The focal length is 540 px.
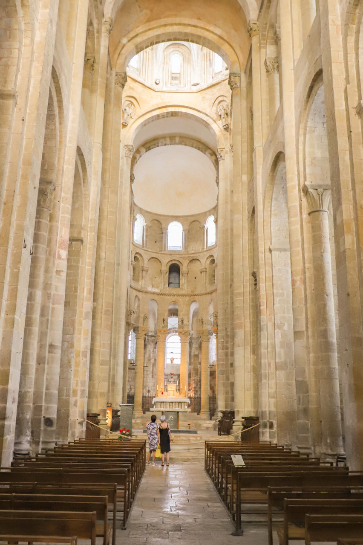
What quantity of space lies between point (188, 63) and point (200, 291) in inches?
644

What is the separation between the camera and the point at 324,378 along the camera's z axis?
499 inches

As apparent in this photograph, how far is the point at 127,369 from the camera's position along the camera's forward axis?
116 ft

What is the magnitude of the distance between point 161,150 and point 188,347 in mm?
14946

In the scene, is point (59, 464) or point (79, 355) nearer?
point (59, 464)

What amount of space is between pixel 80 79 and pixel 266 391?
36.6ft

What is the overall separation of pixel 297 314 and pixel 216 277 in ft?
69.5

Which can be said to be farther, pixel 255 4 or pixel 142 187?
pixel 142 187

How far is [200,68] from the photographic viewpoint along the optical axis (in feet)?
111

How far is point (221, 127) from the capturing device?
31928mm

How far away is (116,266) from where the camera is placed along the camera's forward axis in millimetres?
27431

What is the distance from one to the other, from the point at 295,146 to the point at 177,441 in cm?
1327

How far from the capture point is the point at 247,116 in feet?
75.4

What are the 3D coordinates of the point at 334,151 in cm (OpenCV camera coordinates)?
(297, -235, 1035)

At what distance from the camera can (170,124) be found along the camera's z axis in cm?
3562

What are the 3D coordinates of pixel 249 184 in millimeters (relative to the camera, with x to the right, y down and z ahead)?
(2830, -3681, 22383)

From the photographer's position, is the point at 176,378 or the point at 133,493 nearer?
the point at 133,493

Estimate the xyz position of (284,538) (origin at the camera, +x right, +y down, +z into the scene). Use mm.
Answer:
(891, 2292, 4741)

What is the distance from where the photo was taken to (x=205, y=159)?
4080 centimetres

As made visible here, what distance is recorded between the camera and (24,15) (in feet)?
34.0

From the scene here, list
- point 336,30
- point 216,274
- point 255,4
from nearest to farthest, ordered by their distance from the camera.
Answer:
point 336,30 → point 255,4 → point 216,274

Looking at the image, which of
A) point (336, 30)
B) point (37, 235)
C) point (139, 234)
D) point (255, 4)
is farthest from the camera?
point (139, 234)

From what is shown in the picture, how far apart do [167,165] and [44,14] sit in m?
31.4
